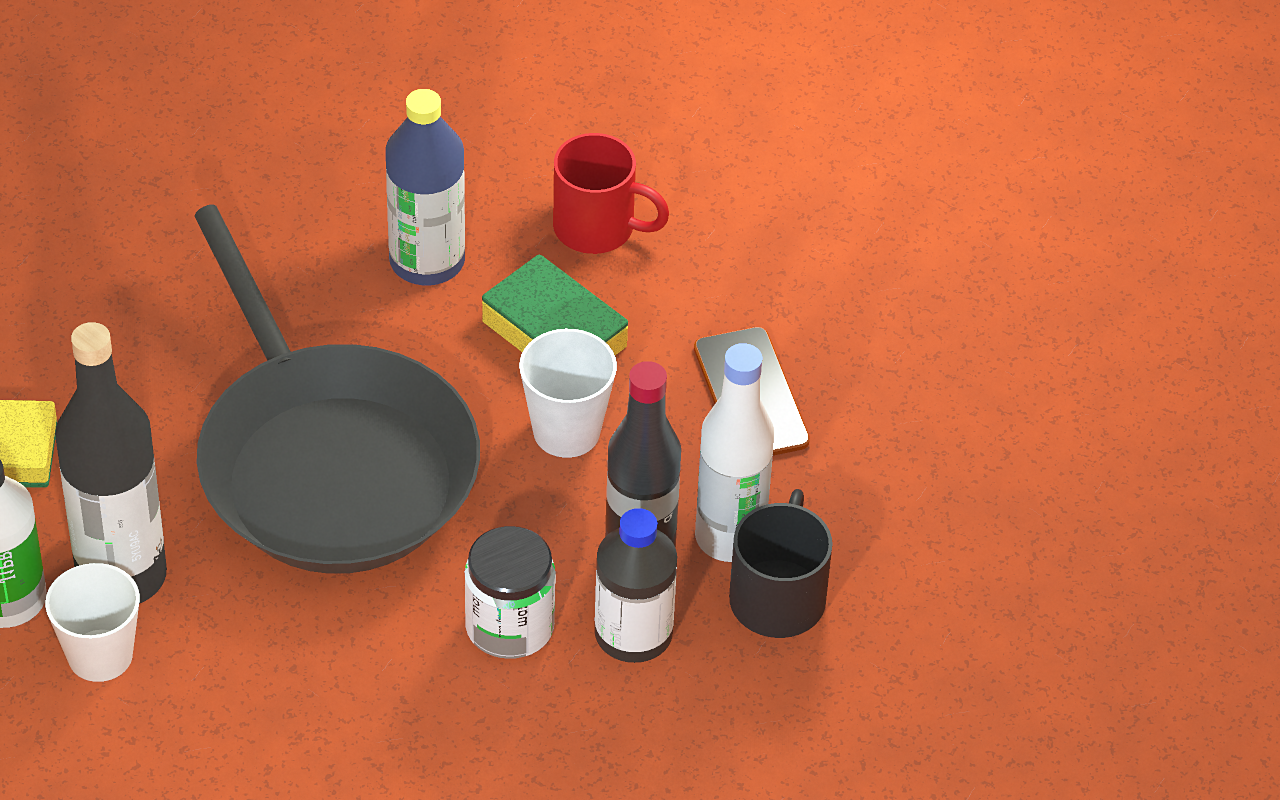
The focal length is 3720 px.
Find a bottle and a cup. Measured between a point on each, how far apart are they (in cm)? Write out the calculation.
Bottle: pixel (109, 469), depth ≈ 295.2 cm
Cup: pixel (567, 389), depth ≈ 322.7 cm
Gap across the image ≈ 36.4 cm
Depth gap = 322.7 - 295.2 = 27.5 cm
Total distance = √(gap across the image² + depth gap²) = √(36.4² + 27.5²) = 45.6 cm
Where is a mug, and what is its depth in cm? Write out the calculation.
Position in the image: (780, 568)
Edges: (775, 637), (785, 503)
Apparent span = √((785 - 775)² + (637 - 503)²) = 134 px
Physical span ≈ 11.2 cm
Depth = focal length × physical span / apparent span = 3720 × 11.2 / 134 = 310.9 cm
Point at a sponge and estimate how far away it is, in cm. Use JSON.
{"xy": [549, 307], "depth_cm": 327.2}
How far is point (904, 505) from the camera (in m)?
3.185
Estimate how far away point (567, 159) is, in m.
3.352
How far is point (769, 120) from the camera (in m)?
3.474
